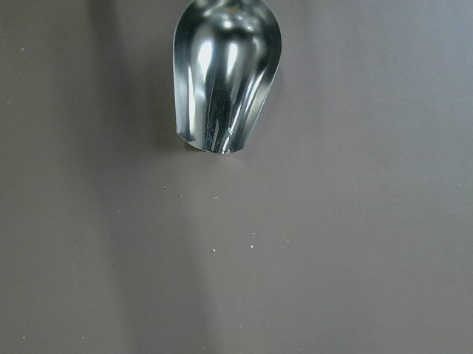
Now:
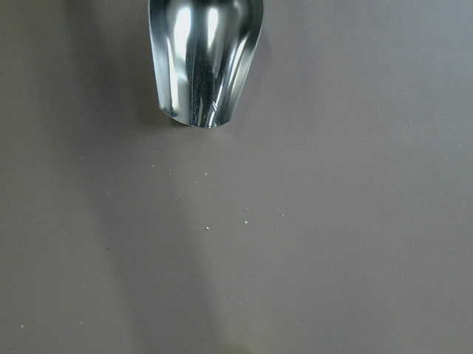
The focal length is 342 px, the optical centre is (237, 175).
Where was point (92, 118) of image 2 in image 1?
[110, 137]
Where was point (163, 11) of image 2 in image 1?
[186, 43]
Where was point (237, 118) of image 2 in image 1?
[249, 146]
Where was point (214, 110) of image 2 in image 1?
[229, 136]
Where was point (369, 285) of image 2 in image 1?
[369, 315]
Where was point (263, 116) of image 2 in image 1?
[274, 145]
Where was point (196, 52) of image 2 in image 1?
[215, 82]
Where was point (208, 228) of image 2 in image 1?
[214, 250]
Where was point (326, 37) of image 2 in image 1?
[337, 74]
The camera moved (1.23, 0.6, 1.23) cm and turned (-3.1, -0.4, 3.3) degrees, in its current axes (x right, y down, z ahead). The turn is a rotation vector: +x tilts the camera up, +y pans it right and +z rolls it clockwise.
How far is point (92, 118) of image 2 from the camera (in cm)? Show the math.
Match in image 1: (110, 137)
Lens distortion: small
Corrected for the turn = (110, 137) rotated by (3.1, 0.4, -3.3) degrees = (109, 126)
Parallax in x = 109 - 92 = 17 px
Pixels from centre = 109 - 237 = -128 px
Depth = (focal length * move right - pixels from centre * move ahead) / parallax = (342 * 1.23 - (-128) * 1.23) / 17 = (420.66 - (-157.44)) / 17 = 578.1 / 17 = 34.0 cm
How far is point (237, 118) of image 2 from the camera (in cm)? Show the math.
Match in image 1: (249, 146)
Lens distortion: small
Corrected for the turn = (249, 146) rotated by (3.1, 0.4, -3.3) degrees = (249, 127)
Parallax in x = 249 - 237 = 12 px
Pixels from centre = 249 - 237 = 12 px
Depth = (focal length * move right - pixels from centre * move ahead) / parallax = (342 * 1.23 - 12 * 1.23) / 12 = (420.66 - 14.76) / 12 = 405.9 / 12 = 33.8 cm
